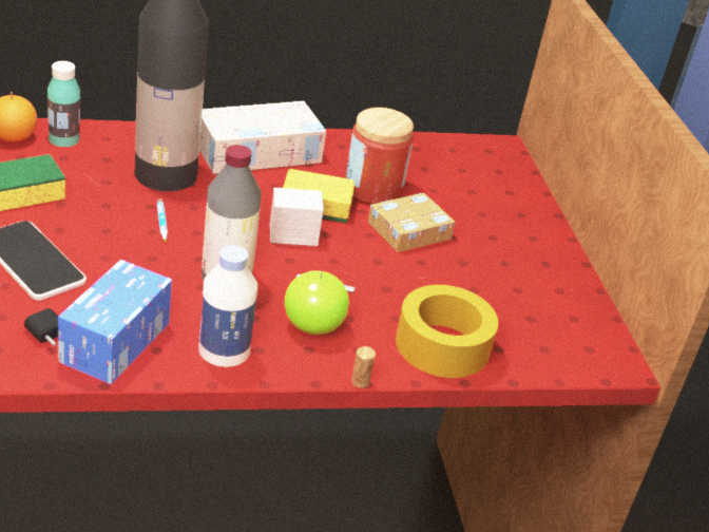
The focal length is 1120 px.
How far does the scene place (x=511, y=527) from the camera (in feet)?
5.94

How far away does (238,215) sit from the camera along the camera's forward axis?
51.19 inches

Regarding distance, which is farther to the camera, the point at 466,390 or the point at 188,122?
the point at 188,122

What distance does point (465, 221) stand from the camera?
5.154 feet

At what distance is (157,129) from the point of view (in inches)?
57.74

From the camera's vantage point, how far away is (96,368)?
1.20 m

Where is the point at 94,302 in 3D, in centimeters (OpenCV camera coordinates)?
(-28.3, 4.0, 121.0)

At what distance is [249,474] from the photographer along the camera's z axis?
206.8 centimetres

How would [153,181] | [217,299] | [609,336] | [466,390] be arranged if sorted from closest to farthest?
[217,299], [466,390], [609,336], [153,181]

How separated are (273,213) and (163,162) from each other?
0.588ft

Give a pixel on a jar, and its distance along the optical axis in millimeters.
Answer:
[379, 154], 1516 millimeters

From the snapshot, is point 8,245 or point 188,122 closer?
point 8,245

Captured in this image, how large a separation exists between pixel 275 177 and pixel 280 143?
5.0 cm

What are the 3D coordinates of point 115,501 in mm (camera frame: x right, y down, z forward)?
(-423, 417, 1969)

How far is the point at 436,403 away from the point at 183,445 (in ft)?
3.05

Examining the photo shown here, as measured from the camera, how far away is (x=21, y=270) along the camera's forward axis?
4.353 feet

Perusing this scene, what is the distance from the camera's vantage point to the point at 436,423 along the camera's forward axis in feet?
7.39

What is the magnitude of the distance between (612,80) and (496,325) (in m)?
0.39

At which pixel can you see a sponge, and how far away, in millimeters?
[329, 189], 1523 millimeters

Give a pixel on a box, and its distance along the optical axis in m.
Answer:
(263, 134), 1.575 m

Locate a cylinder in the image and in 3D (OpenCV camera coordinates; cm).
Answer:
(363, 366), at (1.0, 11.2, 124.0)
